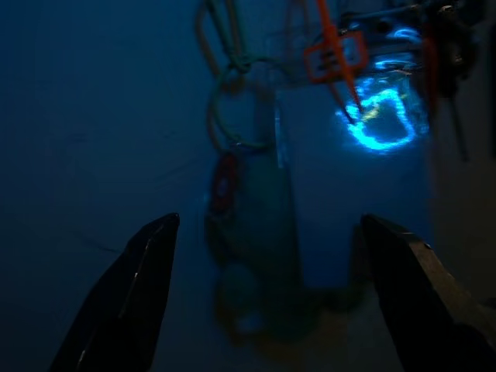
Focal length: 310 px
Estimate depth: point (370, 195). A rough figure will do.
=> roughly 11 cm
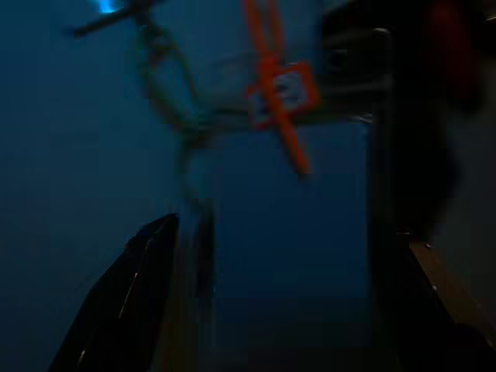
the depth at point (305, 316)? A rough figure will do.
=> roughly 9 cm
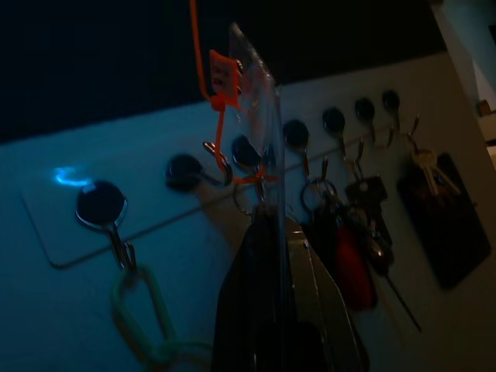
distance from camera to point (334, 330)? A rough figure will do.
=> roughly 7 cm
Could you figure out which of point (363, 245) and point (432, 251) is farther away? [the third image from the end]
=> point (363, 245)
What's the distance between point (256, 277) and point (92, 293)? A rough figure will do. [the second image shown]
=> roughly 4 cm
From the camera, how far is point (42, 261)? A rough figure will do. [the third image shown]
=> roughly 11 cm
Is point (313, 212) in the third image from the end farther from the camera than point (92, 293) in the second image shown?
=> yes
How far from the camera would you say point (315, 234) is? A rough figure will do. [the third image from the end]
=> roughly 11 cm
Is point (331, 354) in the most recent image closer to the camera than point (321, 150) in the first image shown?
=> yes
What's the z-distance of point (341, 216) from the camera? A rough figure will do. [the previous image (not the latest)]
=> roughly 9 cm
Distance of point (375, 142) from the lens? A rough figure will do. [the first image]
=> roughly 12 cm
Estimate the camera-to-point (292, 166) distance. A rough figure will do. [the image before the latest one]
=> roughly 10 cm
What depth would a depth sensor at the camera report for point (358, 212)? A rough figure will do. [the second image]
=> roughly 9 cm
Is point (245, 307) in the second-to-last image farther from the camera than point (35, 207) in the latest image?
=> no
